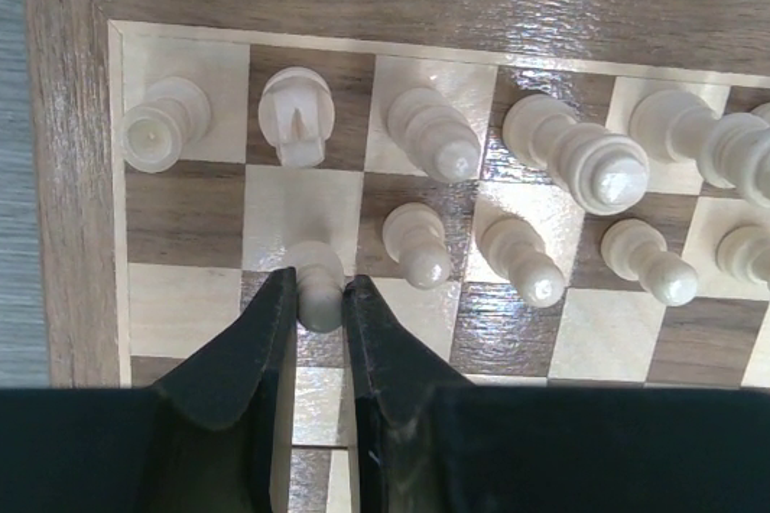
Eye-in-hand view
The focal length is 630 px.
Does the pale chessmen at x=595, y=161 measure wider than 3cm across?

no

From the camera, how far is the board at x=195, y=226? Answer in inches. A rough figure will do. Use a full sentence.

Relative to the camera, the board at x=195, y=226 sits at a depth of 7in.

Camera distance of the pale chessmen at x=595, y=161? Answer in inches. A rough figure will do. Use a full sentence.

The range from the camera to the pale chessmen at x=595, y=161 is 5in.

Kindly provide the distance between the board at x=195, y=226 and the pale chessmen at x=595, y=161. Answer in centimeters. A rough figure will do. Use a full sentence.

As the crow flies, the board at x=195, y=226 to the pale chessmen at x=595, y=161 is 10cm.

